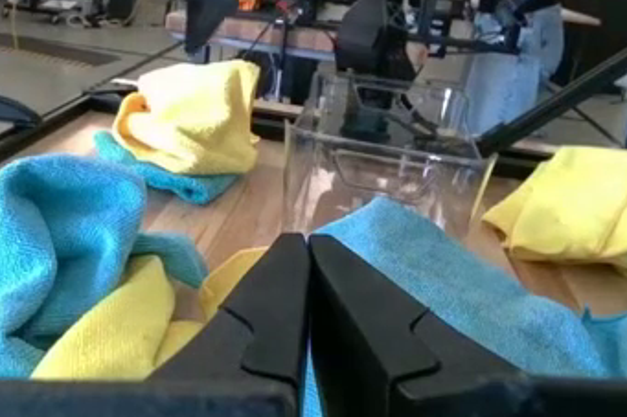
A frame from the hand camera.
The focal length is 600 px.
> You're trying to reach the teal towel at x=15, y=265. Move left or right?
Left
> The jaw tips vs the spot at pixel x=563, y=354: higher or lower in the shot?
Higher
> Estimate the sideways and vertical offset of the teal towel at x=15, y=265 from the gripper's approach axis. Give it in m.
0.130 m to the left, 0.093 m down
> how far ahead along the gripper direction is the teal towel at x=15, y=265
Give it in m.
0.161 m
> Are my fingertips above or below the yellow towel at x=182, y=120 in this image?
Below
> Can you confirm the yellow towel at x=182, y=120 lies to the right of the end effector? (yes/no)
No
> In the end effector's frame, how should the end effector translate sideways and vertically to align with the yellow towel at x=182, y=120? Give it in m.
0.080 m to the left, 0.096 m down
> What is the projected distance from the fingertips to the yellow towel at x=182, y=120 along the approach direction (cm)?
43.1 cm
